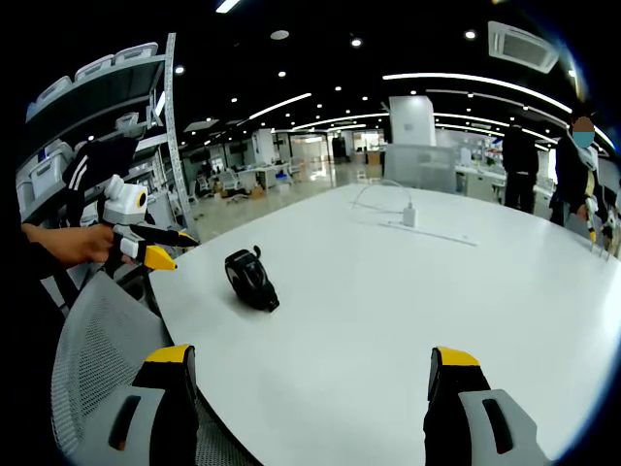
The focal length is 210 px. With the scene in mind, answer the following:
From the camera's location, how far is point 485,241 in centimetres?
41.4

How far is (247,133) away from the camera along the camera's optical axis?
4.899m

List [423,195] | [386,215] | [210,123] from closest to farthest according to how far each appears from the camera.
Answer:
[386,215] < [423,195] < [210,123]

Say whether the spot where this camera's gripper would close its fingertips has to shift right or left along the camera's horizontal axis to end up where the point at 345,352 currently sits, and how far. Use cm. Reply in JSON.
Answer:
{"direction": "right", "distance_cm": 3.7}

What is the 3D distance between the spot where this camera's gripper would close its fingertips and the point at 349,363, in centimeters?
12.6

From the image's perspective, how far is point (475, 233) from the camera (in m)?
0.457

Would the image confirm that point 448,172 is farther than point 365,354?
Yes

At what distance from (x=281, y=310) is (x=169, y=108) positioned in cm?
120.9

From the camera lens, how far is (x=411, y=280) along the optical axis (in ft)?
1.112

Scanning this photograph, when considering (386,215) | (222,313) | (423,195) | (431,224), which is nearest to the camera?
(222,313)

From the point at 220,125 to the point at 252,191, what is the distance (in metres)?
2.255

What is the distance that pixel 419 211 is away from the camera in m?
0.647

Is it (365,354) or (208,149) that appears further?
(208,149)

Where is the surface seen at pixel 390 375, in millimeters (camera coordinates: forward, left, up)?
(191, -89, -147)

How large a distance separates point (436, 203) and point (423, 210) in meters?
0.123

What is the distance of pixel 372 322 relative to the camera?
0.885 ft

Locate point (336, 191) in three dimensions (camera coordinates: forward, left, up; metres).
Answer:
(0.992, -0.114, 0.273)

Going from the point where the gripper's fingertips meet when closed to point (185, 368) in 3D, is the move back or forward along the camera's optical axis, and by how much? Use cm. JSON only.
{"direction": "back", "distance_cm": 5.6}

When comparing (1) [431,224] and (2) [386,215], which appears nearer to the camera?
(1) [431,224]

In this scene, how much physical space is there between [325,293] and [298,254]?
0.152m

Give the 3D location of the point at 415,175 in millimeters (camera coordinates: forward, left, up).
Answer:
(1070, -613, 428)

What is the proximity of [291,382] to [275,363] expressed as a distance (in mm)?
36

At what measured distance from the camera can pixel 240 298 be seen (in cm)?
34.8

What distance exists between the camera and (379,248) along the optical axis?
45.4 cm

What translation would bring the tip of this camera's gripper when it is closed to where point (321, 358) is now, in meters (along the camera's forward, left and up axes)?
(0.102, -0.006, -0.076)

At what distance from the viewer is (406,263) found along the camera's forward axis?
387mm

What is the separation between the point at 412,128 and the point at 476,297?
4.120m
